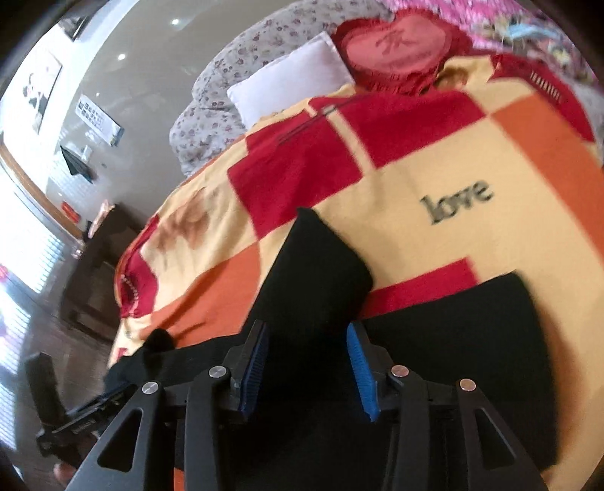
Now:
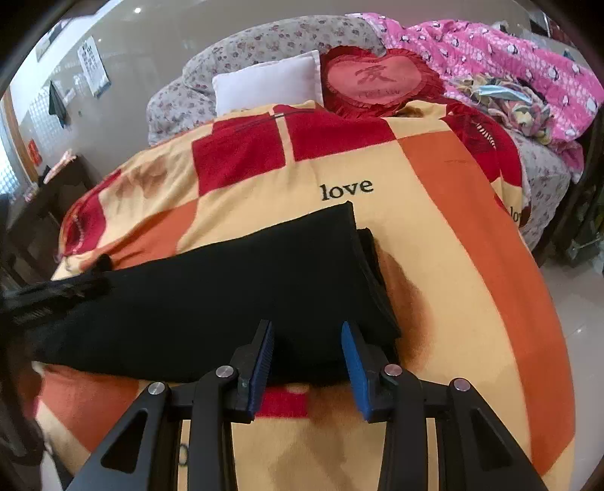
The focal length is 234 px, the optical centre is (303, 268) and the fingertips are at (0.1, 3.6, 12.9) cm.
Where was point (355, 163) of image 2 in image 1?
[453, 158]
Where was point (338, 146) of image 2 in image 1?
[423, 138]
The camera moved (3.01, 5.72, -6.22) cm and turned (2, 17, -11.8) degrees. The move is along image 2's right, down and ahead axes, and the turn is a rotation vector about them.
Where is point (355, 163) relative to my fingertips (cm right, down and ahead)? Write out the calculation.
Same point in image 1: (453, 158)
Lens distortion: large, but it mostly cancels out here
With the camera's turn undone = (453, 158) rotated by (-2, -17, 11.8) degrees = (383, 203)
Shift in y = 203 - 163 = 40 px
Pixels from centre = 203 - 268 = -65 px
Depth = (focal length * move down - pixels from centre * move ahead) / shift = (234 * 5.72 - (-65) * (-6.22)) / 40 = (1338.48 - 404.3) / 40 = 934.18 / 40 = 23.4 cm
Right of the camera ≈ 5.8 cm
Down from the camera ≈ -11.5 cm
From the fingertips = (right, down, depth) - fingertips = (5.8, -11.5, 23.4) - (0.1, 3.6, 12.9) = (5.7, -15.1, 10.5) cm
Is that point where the fingertips would close? no
